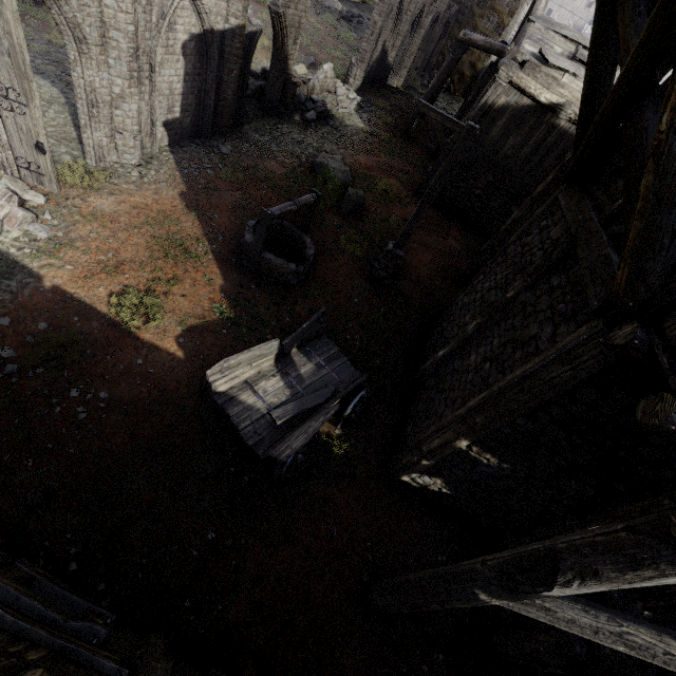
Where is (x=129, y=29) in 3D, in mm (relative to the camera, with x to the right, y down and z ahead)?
(-4863, -7202, 7879)

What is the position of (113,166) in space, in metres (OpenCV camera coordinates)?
(-6.44, -4.92, 9.70)

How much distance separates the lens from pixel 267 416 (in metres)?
6.18

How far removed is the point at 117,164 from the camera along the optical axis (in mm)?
9781

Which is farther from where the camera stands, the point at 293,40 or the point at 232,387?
the point at 293,40

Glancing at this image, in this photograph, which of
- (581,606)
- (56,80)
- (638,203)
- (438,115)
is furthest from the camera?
(56,80)

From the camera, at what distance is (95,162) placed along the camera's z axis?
9.40 m

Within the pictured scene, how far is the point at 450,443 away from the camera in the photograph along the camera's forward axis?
5812mm

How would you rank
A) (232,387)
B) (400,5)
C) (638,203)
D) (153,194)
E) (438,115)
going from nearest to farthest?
(638,203) < (232,387) < (438,115) < (153,194) < (400,5)

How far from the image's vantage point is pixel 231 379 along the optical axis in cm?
623

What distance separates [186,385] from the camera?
22.5ft

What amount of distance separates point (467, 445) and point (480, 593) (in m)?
2.32

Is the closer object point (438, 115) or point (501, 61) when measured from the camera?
point (438, 115)

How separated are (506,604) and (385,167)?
16119 mm

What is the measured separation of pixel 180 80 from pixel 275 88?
16.3 ft

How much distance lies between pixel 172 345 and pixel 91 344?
1441 mm

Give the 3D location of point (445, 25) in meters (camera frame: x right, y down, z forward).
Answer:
(8.57, -24.95, 27.02)

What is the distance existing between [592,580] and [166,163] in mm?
13125

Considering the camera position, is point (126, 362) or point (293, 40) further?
point (293, 40)

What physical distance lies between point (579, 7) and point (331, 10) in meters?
43.9

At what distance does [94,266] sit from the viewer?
7.61 metres

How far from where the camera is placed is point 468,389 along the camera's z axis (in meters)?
6.04

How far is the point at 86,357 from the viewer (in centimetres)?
649
